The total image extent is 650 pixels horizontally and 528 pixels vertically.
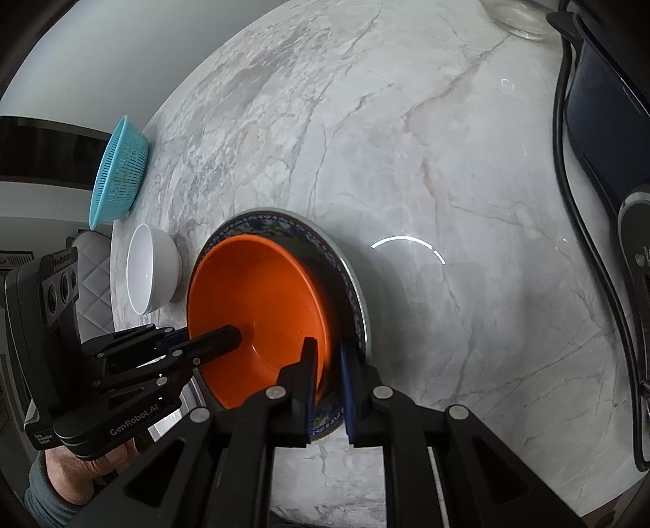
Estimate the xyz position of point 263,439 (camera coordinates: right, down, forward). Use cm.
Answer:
(-1.7, 4.2, 5.6)

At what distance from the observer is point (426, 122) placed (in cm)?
13.7

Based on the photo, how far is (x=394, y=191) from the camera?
0.150m

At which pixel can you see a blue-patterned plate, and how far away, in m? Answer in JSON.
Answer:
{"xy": [349, 276], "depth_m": 0.109}

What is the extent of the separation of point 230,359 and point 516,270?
195 mm

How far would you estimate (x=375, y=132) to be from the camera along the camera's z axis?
0.155 metres

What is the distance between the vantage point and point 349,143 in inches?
6.49

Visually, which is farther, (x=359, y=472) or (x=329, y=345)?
(x=359, y=472)

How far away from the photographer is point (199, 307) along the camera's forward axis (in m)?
0.155

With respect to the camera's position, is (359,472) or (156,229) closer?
(359,472)

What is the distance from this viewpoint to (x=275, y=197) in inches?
7.73

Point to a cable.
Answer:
[559,142]

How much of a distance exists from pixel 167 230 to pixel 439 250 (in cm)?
33.1

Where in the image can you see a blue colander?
(118, 179)

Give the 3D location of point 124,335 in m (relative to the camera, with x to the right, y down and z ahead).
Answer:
(-0.167, 0.044, 0.152)

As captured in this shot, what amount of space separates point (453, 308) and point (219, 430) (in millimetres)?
134

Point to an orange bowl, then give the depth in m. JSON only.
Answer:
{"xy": [260, 293], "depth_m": 0.167}

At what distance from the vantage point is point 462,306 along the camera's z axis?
0.131 meters

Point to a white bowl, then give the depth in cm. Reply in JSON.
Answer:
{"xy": [146, 268], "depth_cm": 27.5}

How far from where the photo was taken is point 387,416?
6.8cm

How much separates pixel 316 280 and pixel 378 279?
6.1 cm

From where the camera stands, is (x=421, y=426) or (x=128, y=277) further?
(x=128, y=277)
